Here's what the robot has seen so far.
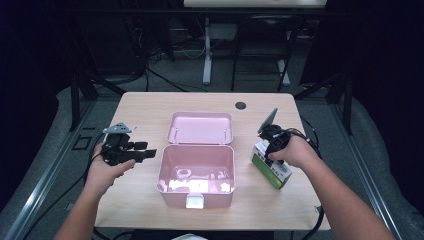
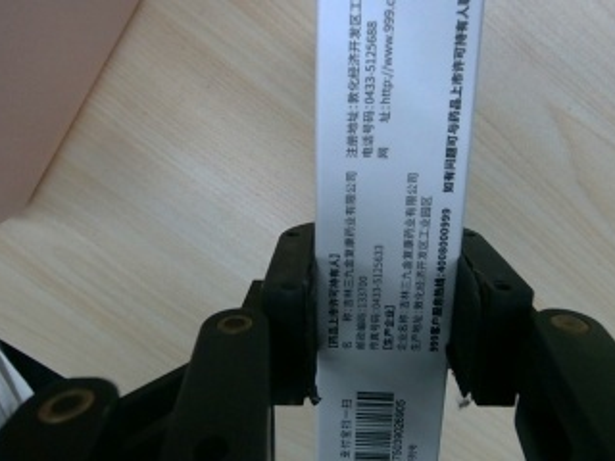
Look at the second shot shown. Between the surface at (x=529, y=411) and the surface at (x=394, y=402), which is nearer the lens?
the surface at (x=529, y=411)

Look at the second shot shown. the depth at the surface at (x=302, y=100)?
18.6 cm

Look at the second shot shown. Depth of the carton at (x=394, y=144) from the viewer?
6.3 cm

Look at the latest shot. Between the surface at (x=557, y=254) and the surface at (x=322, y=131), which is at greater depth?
the surface at (x=557, y=254)

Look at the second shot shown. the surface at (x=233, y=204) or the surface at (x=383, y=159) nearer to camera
the surface at (x=383, y=159)

